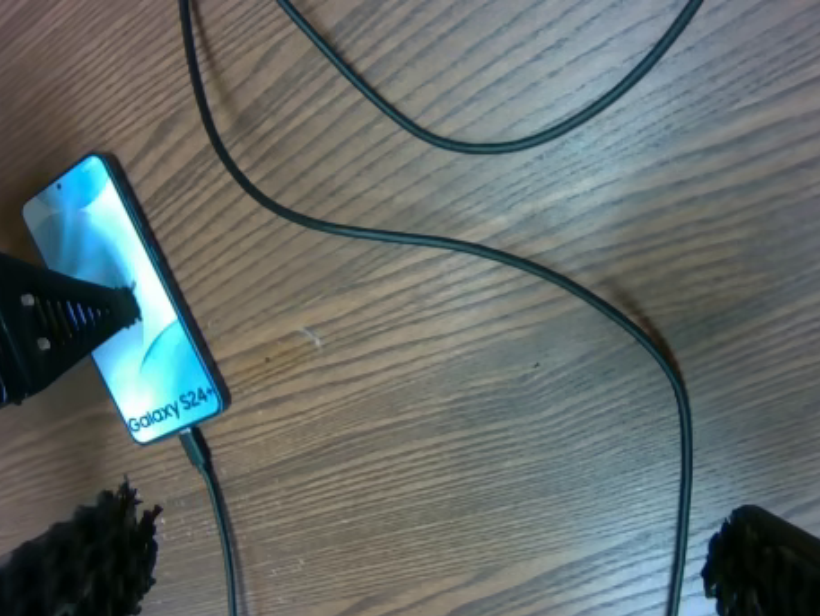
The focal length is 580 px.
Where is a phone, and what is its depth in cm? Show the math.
Position in the image: (85, 218)
Edges: (63, 175), (187, 427)
Apparent span = sqrt((187 - 63)^2 + (427 - 175)^2) = 281 px
Physical span: about 15.5 cm
Distance from the camera = focal length * physical span / apparent span = 580 * 15.5 / 281 = 32.0 cm
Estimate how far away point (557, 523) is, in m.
0.285
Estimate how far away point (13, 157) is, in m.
0.339
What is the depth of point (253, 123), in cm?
28.8
